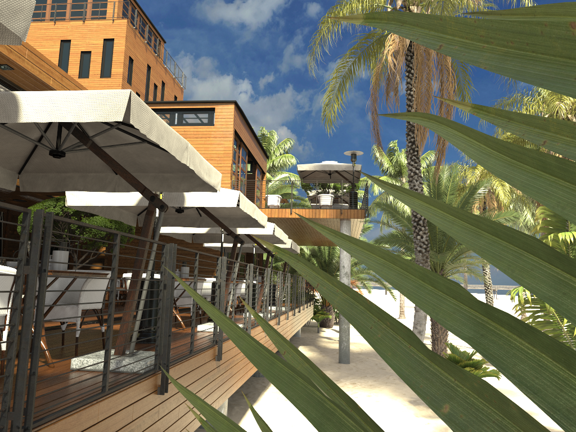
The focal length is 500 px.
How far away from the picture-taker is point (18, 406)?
2104 millimetres

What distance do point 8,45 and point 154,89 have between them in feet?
92.2

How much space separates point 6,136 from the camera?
4802mm

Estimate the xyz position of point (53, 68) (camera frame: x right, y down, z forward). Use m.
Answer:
(-2.86, -1.68, 6.08)

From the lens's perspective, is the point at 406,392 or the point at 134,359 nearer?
the point at 134,359

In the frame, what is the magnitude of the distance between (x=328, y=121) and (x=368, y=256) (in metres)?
16.8

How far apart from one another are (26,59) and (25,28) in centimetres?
404

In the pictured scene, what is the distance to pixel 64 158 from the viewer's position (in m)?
5.36

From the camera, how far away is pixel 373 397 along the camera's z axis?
11.2 metres

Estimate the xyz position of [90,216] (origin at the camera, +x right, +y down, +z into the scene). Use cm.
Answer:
(-474, 24, 1196)

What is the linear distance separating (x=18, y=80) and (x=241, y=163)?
1383 cm

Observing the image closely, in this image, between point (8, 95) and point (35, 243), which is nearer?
point (35, 243)

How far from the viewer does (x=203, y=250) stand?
669 inches

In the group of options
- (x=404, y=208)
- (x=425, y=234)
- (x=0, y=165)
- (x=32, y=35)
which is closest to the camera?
(x=0, y=165)

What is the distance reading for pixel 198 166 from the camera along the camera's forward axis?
4592 mm

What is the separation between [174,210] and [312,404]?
879 centimetres

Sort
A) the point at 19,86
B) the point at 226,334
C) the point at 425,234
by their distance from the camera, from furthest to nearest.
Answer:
the point at 425,234
the point at 19,86
the point at 226,334

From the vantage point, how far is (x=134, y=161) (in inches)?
210

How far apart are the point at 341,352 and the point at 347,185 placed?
8793 millimetres

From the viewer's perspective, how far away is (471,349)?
74.2ft

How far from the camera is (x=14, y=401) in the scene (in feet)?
7.17

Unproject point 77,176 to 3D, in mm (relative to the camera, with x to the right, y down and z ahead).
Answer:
(-2380, -335, 5651)

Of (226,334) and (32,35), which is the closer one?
(226,334)
